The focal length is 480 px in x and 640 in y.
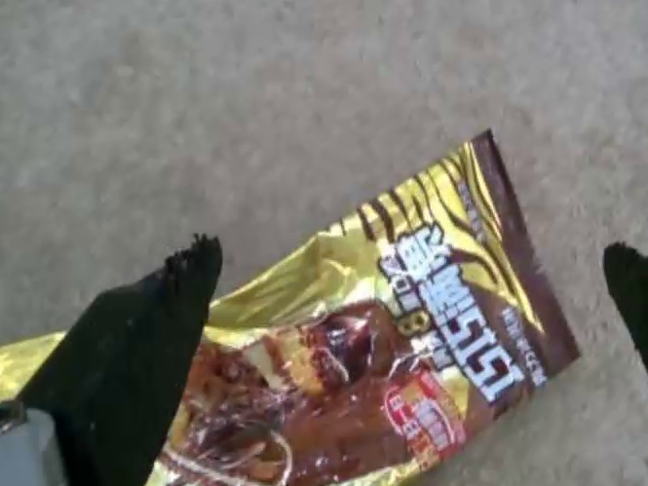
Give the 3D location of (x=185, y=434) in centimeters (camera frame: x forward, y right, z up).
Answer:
(14.3, -4.0, -4.2)

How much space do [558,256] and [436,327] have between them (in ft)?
0.205

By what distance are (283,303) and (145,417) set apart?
0.076m

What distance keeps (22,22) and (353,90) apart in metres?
0.131

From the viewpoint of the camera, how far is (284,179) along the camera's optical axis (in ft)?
0.617

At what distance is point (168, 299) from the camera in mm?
103

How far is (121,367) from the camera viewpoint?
0.085 metres

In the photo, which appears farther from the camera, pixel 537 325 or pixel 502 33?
pixel 502 33

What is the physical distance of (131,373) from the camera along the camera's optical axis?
0.287 ft

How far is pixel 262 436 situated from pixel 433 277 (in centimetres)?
7.5

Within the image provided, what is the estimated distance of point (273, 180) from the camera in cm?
18.7

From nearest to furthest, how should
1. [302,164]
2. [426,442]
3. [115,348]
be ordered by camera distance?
1. [115,348]
2. [426,442]
3. [302,164]

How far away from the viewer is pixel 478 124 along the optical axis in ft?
0.674

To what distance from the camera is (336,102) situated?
20.2 centimetres

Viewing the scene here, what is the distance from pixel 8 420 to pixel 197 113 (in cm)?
13.4

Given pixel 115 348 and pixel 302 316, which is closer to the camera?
pixel 115 348

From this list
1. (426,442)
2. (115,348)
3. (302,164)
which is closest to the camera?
(115,348)

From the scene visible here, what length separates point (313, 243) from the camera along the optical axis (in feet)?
0.573

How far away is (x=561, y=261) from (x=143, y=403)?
0.536ft

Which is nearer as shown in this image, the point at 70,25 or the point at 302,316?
the point at 302,316

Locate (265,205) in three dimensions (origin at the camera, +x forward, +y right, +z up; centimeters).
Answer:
(18.3, -2.1, 1.0)

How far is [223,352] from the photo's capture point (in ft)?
0.503

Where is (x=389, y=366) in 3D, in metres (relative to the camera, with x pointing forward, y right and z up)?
(0.162, 0.023, -0.032)
